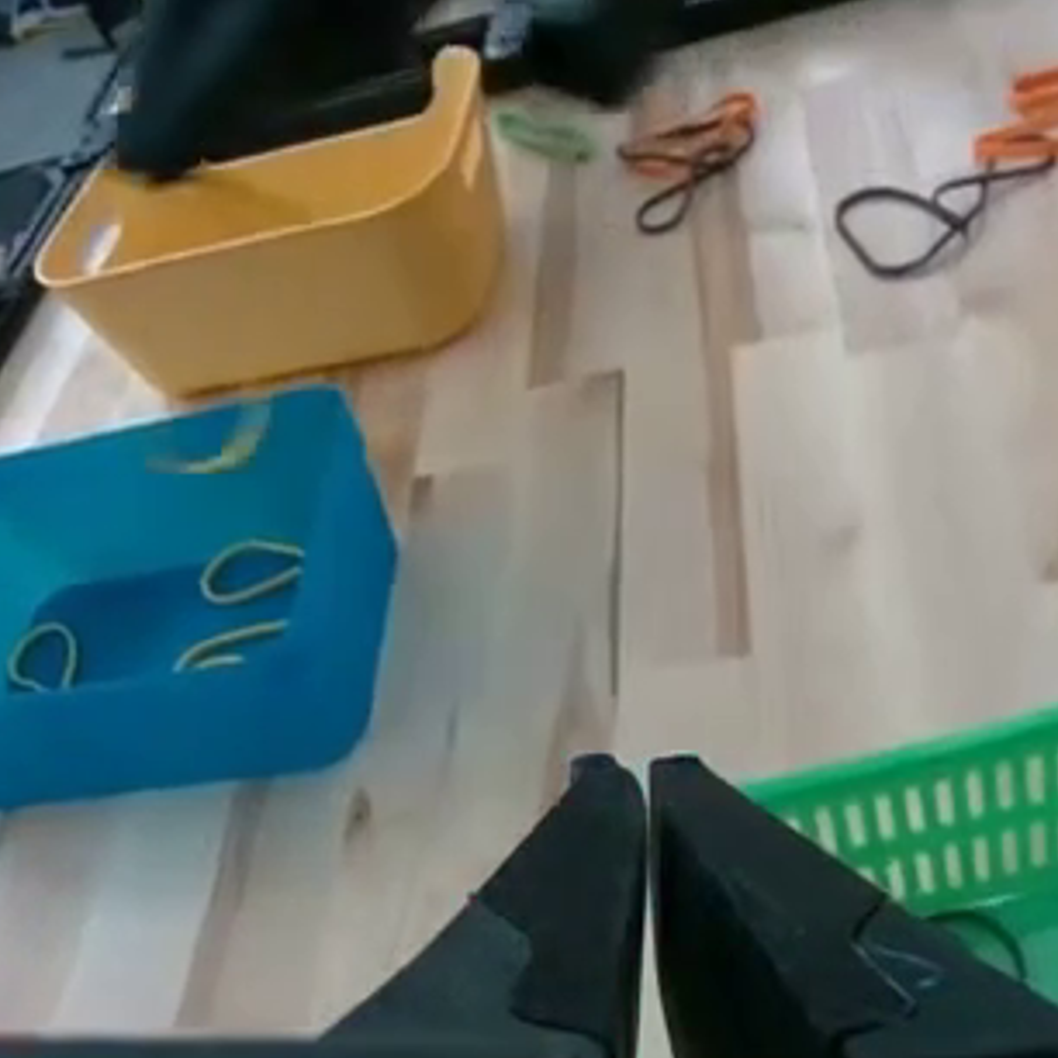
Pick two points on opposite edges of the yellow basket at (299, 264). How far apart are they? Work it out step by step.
Actual size ≈ 19.0 cm
Edges: (89, 318), (491, 180)
Apparent size = sqrt((491 - 89)^2 + (318 - 180)^2) = 425 px
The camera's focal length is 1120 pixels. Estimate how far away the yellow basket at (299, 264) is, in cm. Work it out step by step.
Depth = focal length * actual size / apparent size = 1120 * 19.0 / 425 = 50.1 cm
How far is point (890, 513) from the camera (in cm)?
37.3
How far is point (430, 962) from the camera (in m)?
0.07
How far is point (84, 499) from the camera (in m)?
0.44
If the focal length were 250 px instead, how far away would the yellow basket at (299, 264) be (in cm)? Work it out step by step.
Depth = focal length * actual size / apparent size = 250 * 19.0 / 425 = 11.2 cm
